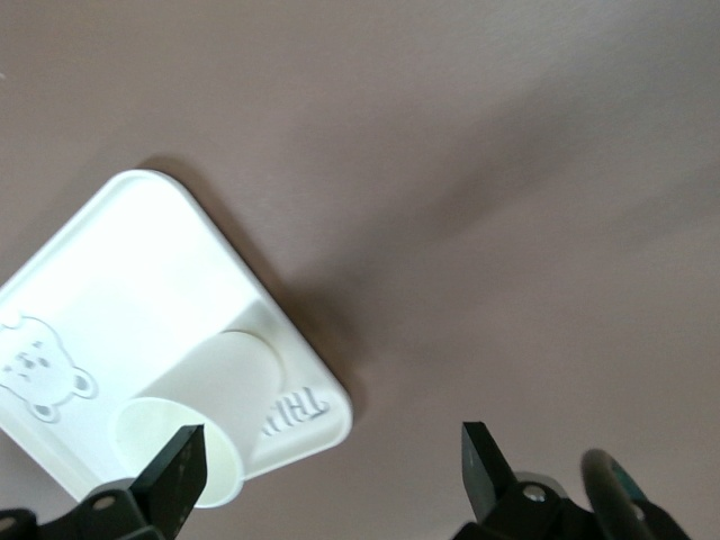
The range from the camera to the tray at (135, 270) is 29.3 cm.
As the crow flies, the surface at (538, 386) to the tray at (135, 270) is 27.2 cm.
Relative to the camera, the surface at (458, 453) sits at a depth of 30.3 cm.
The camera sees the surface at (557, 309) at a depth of 24.4 cm.
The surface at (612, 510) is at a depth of 9.3 cm.
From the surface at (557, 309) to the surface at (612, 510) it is 16.3 cm.
